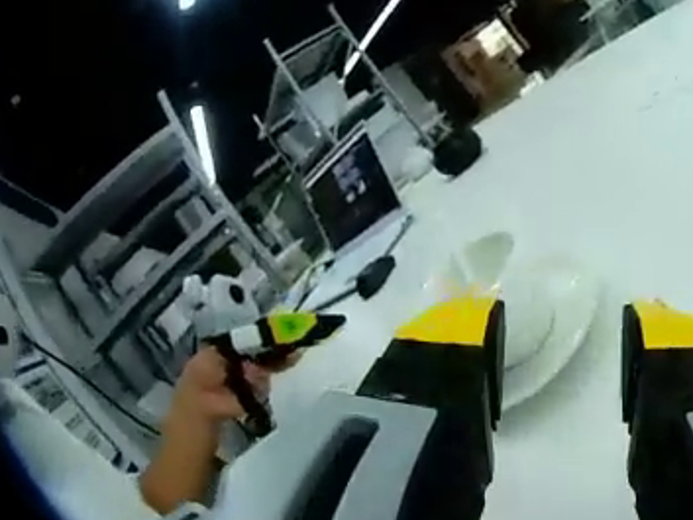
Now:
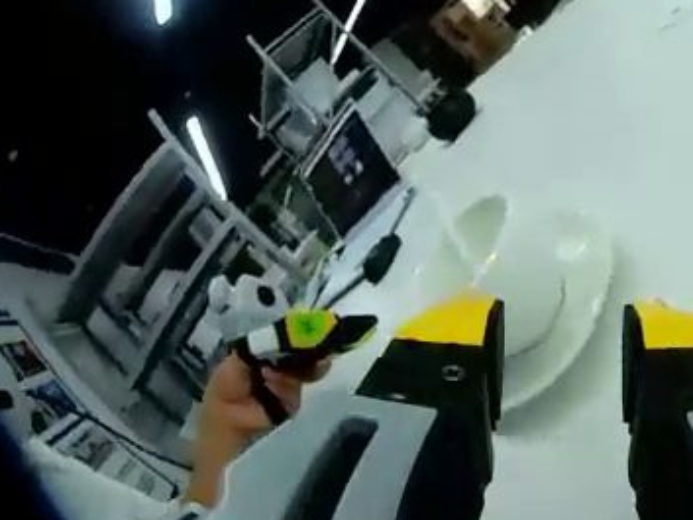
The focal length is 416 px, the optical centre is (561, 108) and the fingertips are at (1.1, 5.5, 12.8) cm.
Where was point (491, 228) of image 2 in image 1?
[500, 256]
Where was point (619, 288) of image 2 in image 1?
[600, 328]
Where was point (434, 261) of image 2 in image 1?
[442, 278]
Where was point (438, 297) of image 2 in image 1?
[439, 299]
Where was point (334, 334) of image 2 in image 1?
[313, 331]
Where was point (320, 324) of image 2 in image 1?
[303, 324]
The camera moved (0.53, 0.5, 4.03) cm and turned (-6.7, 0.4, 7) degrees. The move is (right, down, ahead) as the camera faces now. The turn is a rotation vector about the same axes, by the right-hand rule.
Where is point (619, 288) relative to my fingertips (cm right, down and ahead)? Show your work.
In image 1: (600, 328)
Lens distortion: too large to triangulate
Estimated depth ≈ 20.8 cm
Right of the camera ≈ 3.1 cm
Down from the camera ≈ 9.7 cm
From the fingertips = (right, down, depth) - fingertips = (3.1, 9.7, 20.8) - (1.1, 5.5, 12.8) = (2.0, 4.2, 8.0) cm
Between the fingers? no
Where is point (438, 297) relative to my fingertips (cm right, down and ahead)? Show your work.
In image 1: (439, 299)
Lens distortion: too large to triangulate
Estimated depth ≈ 22.5 cm
Right of the camera ≈ -7.4 cm
Down from the camera ≈ 11.5 cm
From the fingertips = (right, down, depth) - fingertips = (-7.4, 11.5, 22.5) - (1.1, 5.5, 12.8) = (-8.5, 6.0, 9.7) cm
Between the fingers? no
